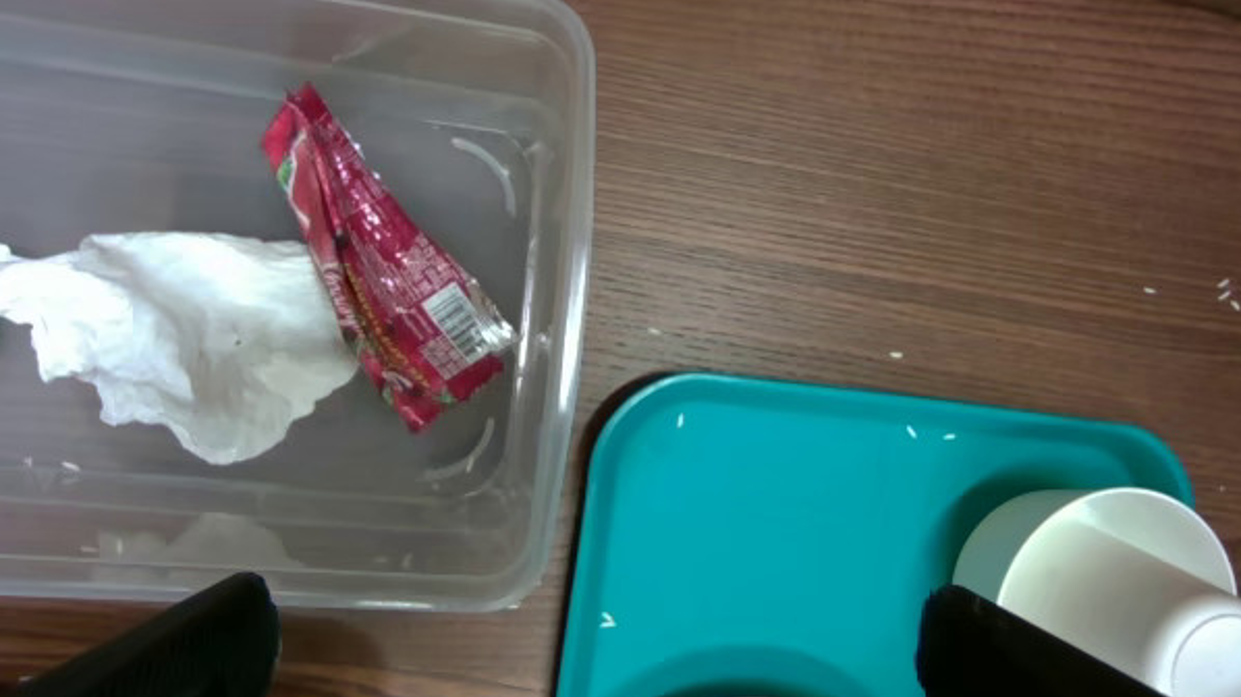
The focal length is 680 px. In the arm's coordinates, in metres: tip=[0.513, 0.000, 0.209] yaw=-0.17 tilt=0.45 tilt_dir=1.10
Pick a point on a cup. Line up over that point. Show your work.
Cup: at (1098, 561)
Spot straight below the gripper: (543, 474)
Error right in the image ≈ 0.237 m
Error up in the image ≈ -0.048 m
Image right, in the arm's axes = (cos(yaw), sin(yaw)) = (cos(-0.17), sin(-0.17)) = (0.986, -0.169)
Image up, in the arm's axes = (-sin(yaw), cos(yaw)) = (0.169, 0.986)
Move = error right × image right + error up × image up = 0.237 × (0.986, -0.169) + (-0.048) × (0.169, 0.986) = (0.226, -0.087) m
Target = tip + move = (0.513, 0.000) + (0.226, -0.087) = (0.739, -0.087) m
Distance to move = √(0.226² + (-0.087)²) = 0.242 m
Lined up to begin with (within 0.02 m)? 0.242 ≥ 0.02, so no
